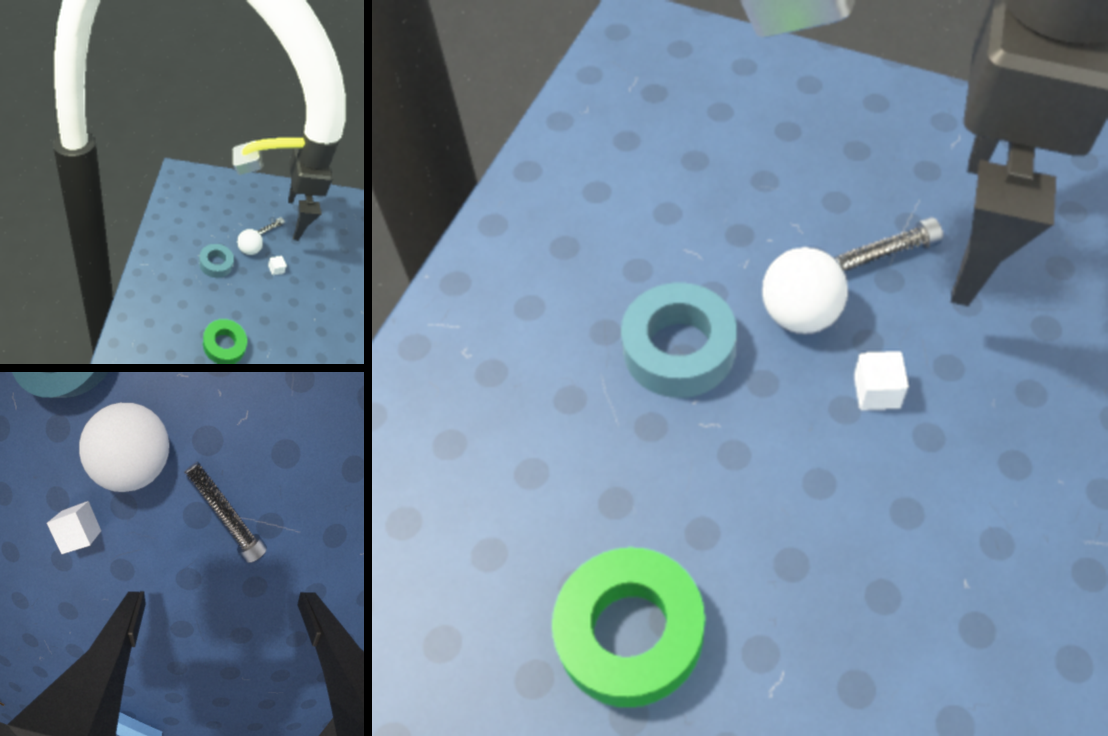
Question: how much further forward from the fingertips to the roll of tape seen at (71, 377)
I need it in inches. Number only.
Answer: 0.8

Question: Which horizontal and vertical shift centers the end effector on the block seen at (74, 528), in inches? Number only. Count right and down as positive.
Answer: [-3.2, -1.3]

Question: how far left or right do the fingers have to go to be in line with the roll of tape seen at (71, 377)
I need it in inches. Number only. Use signs: + is right.
Answer: -2.9

Question: How far should the end effector advance along its axis to be level with the bolt seen at (230, 519), in inches? Number only.
Answer: 0.9

Question: What planar move lines the claw up with the bolt seen at (230, 519), no forward motion, in inches? Number only. Count right and down as positive.
Answer: [+0.2, -1.4]

Question: How far forward must the end effector still travel before its fingertips draw even with the block seen at (74, 528), in inches? Number only.
Answer: 0.6

